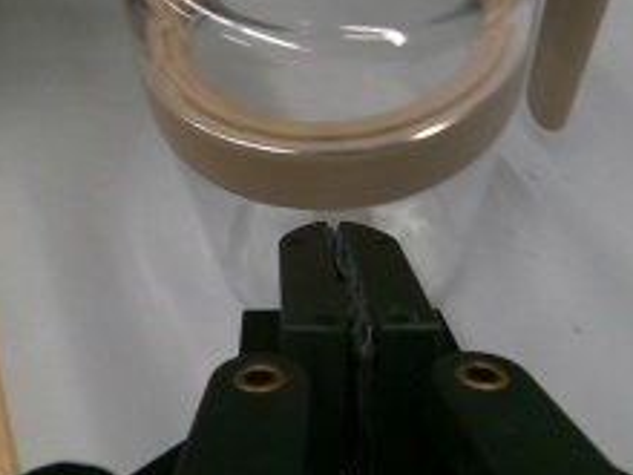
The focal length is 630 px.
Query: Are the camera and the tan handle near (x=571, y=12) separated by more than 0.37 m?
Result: No.
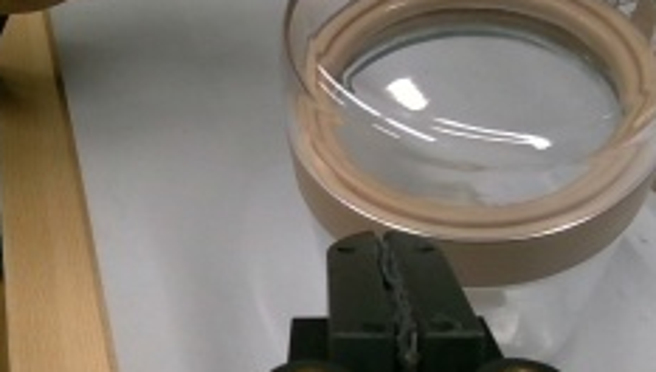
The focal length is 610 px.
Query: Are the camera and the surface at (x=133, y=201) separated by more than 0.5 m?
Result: No.
